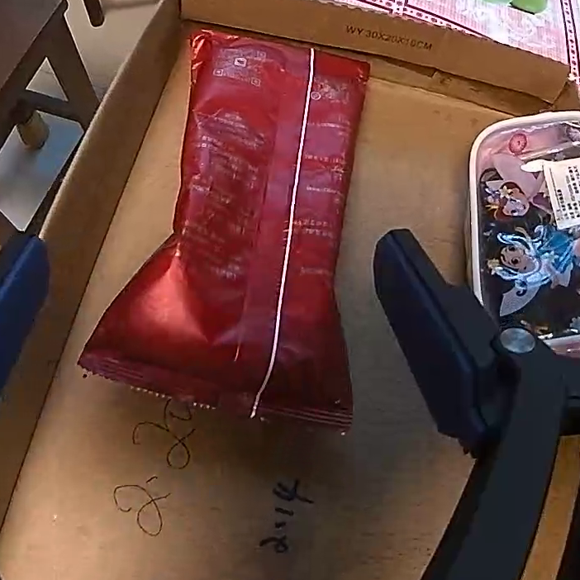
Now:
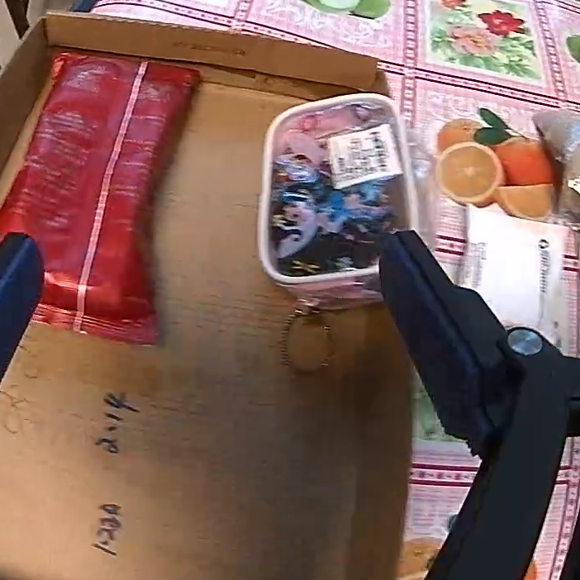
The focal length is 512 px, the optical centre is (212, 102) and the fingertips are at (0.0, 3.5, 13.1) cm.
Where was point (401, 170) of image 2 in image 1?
out of view
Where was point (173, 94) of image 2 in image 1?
[352, 94]
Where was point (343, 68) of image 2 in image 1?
[534, 73]
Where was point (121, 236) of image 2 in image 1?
[317, 291]
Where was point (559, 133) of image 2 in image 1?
out of view
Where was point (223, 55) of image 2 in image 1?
[401, 47]
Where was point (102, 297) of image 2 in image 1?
[295, 375]
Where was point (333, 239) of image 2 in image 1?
[562, 293]
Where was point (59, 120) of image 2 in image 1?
[217, 123]
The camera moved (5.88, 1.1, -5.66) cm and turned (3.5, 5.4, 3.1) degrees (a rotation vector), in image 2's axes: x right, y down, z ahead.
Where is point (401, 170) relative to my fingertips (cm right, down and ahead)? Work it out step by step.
Match in image 1: out of view, so can't triangulate
Depth by eye ~ 20.4 cm
Right of the camera ~ 8.0 cm
Down from the camera ~ 2.9 cm
Offset = (right, down, depth) - fingertips = (8.0, 2.9, 20.4) - (0.0, 3.5, 13.1) = (8.0, -0.6, 7.3) cm
Is that point where the fingertips would close? no
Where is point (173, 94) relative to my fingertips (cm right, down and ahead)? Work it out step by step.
Match in image 1: (352, 94)
Lens distortion: small
Corrected for the turn = (352, 94) rotated by (-3.5, -5.4, -3.1) degrees = (302, 119)
Disparity in x = 302 - 173 = 129 px
Pixels from centre = 302 - 212 = 90 px
Depth = (focal length * move right - pixels from centre * move ahead) / disparity = (512 * 5.88 - 90 * (-5.66)) / 129 = (3010.56 - (-509.4)) / 129 = 3519.96 / 129 = 27.3 cm
Right of the camera = (x - centre x) * depth / focal length = (173 - 212) * 27.3 / 512 = -2.1 cm
Down from the camera = (y - centre y) * depth / focal length = (94 - 102) * 27.3 / 512 = -0.4 cm
Offset = (right, down, depth) - fingertips = (-2.1, -0.4, 27.3) - (0.0, 3.5, 13.1) = (-2.1, -3.9, 14.2) cm
Is that point where the fingertips would close? no
